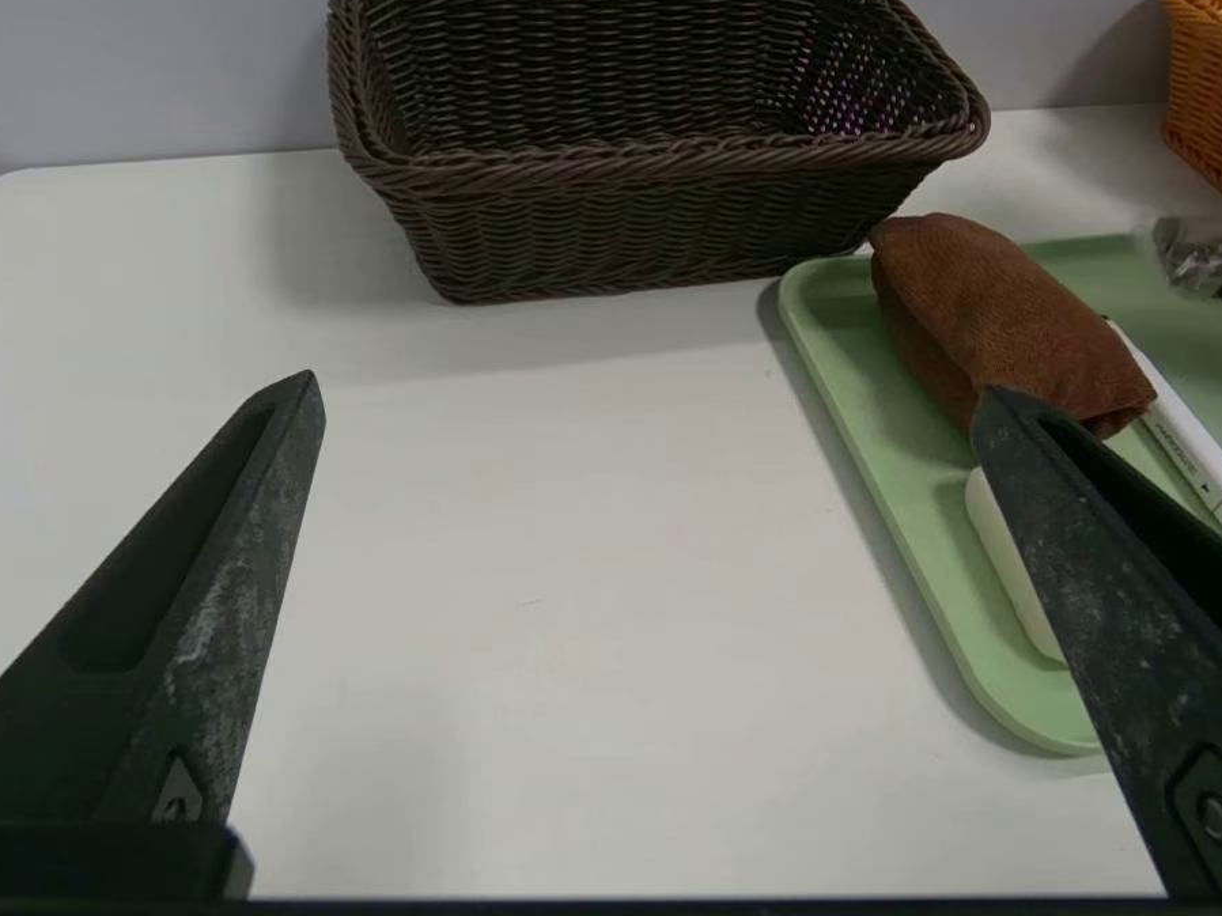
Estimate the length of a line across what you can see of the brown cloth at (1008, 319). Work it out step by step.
Real size ≈ 6.8 cm
Edge pixels: (932, 396), (1051, 277)
Size in pixels = √((1051 - 932)² + (396 - 277)²) = 168 px
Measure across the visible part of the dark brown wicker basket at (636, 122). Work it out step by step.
Real size ≈ 29.3 cm
Edge pixels: (339, 141), (979, 94)
Size in pixels = √((979 - 339)² + (141 - 94)²) = 642 px
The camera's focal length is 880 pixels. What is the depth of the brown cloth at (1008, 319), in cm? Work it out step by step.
Depth = focal length × real size / size in pixels = 880 × 6.8 / 168 = 35.6 cm
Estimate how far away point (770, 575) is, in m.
0.34
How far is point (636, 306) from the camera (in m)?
0.45
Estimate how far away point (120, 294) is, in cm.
44.7
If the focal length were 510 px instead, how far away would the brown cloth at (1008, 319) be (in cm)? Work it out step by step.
Depth = focal length × real size / size in pixels = 510 × 6.8 / 168 = 20.6 cm
